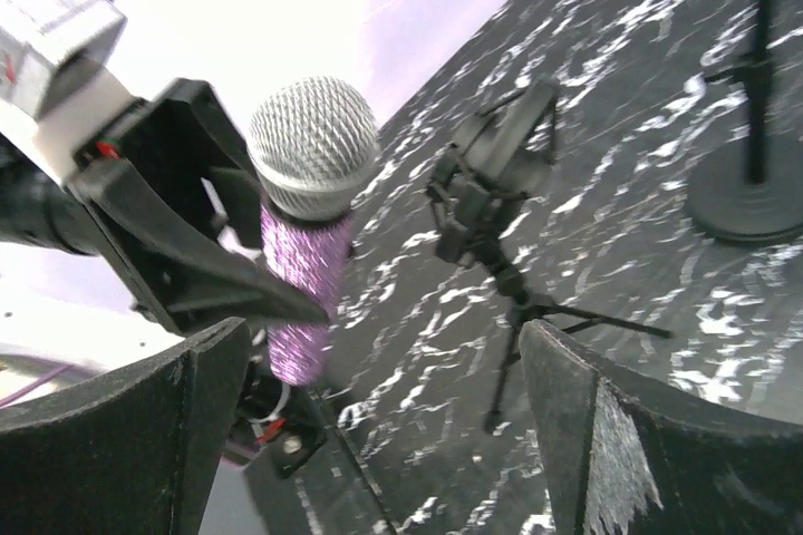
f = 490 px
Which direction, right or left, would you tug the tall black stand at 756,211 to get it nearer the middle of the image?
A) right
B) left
B)
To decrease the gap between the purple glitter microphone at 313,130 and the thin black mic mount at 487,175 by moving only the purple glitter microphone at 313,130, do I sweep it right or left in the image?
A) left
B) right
B)
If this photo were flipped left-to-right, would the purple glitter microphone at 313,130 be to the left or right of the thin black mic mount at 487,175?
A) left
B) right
B)
